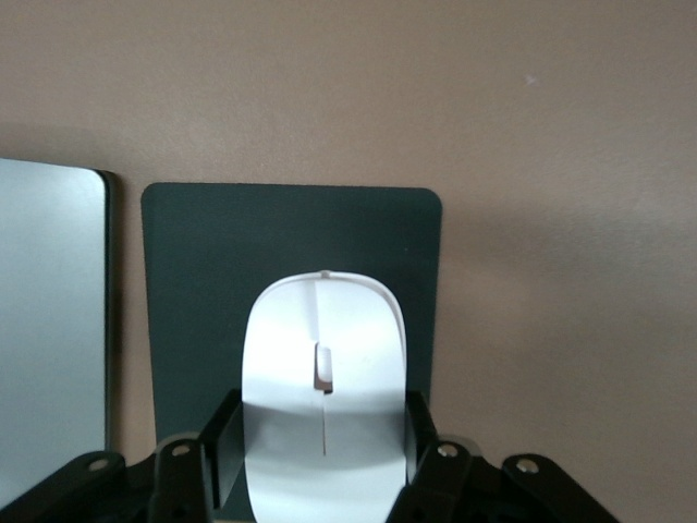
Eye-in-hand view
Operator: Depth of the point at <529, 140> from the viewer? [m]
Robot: 0.216 m
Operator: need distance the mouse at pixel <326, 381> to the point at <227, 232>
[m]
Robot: 0.119 m
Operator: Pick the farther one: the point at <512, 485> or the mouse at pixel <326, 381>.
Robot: the mouse at pixel <326, 381>
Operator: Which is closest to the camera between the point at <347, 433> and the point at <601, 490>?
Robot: the point at <347, 433>
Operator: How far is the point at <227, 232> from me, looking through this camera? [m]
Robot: 0.229 m
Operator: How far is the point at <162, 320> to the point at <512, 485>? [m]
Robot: 0.202 m
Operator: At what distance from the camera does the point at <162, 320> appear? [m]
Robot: 0.239 m
